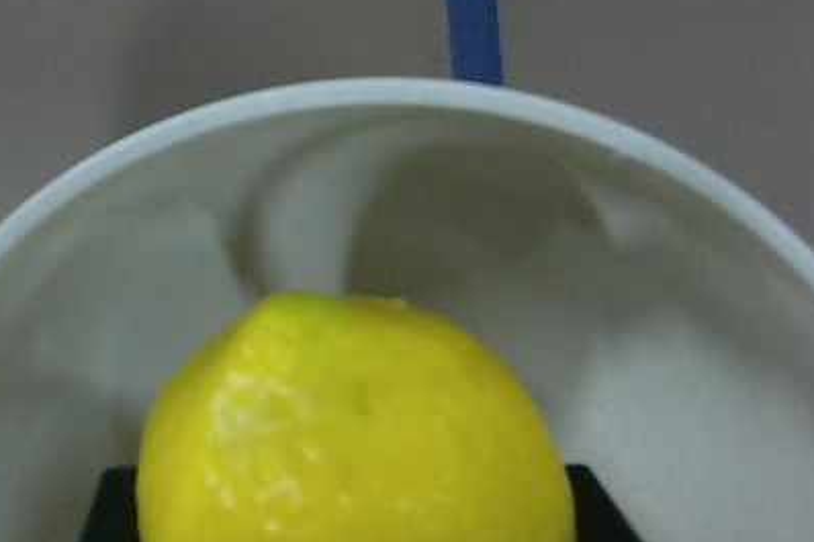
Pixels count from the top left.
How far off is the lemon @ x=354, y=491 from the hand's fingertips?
About 0.027 meters from the lemon @ x=354, y=491.

